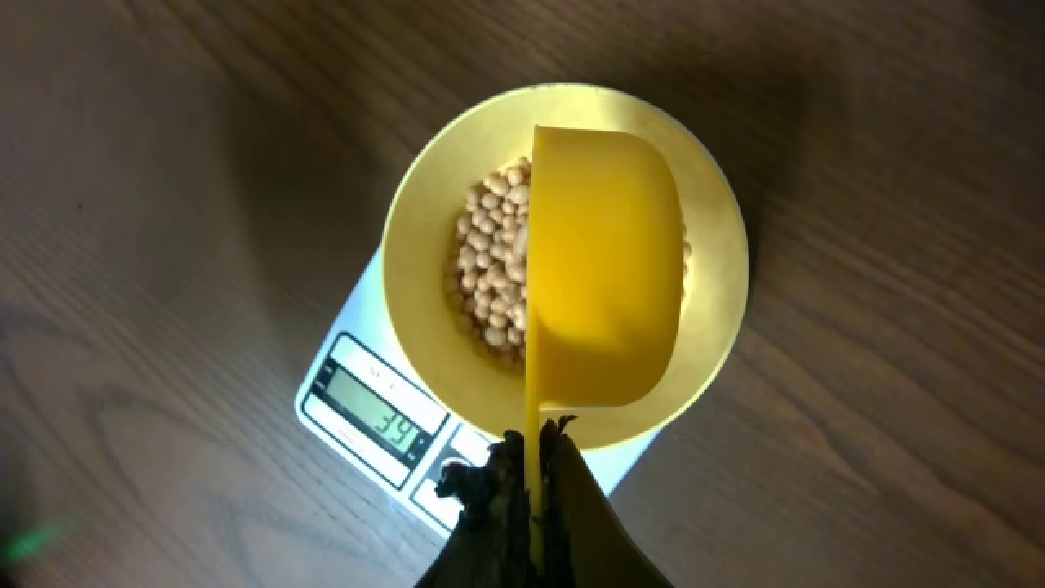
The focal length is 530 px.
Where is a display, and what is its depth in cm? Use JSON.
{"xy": [346, 391], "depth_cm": 26.3}
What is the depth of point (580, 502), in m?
0.07
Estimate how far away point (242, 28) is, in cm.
27.9
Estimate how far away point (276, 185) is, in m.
0.28
